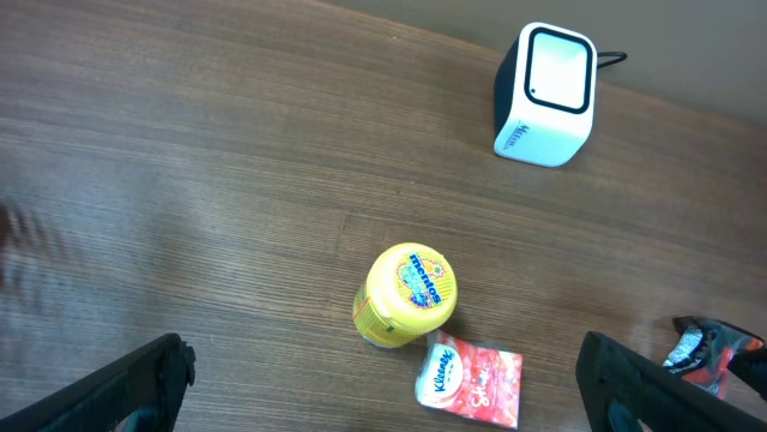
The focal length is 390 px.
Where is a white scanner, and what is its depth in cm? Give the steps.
Position in the image: (547, 71)
Edge pixels: (539, 164), (549, 24)
Size in pixels = sqrt((549 - 539)^2 + (164 - 24)^2) = 140 px
Real size: about 14.2 cm
Distance = focal length * real size / size in pixels = 390 * 14.2 / 140 = 39.6 cm
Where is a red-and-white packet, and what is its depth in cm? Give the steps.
Position in the image: (470, 378)
Edge pixels: (423, 365), (519, 393)
Size in pixels = sqrt((519 - 423)^2 + (393 - 365)^2) = 100 px
Real size: about 7.3 cm
Distance = focal length * real size / size in pixels = 390 * 7.3 / 100 = 28.5 cm
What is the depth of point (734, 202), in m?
0.474
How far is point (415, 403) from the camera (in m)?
0.295
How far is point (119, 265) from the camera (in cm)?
29.3
